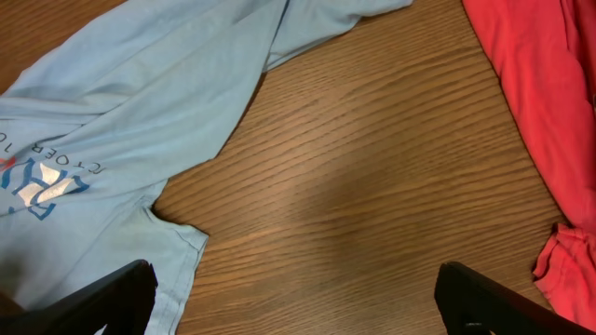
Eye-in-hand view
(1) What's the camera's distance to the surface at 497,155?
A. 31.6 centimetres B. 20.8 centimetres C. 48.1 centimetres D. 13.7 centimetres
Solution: A
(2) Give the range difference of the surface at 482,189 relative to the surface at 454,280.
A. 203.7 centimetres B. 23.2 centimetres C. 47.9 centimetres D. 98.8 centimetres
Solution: B
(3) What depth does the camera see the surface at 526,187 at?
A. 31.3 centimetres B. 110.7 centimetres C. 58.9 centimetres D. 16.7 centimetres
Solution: A
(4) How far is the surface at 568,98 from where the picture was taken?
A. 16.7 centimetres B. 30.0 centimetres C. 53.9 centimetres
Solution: B
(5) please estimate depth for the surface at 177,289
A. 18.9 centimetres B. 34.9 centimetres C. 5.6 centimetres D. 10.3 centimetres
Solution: B
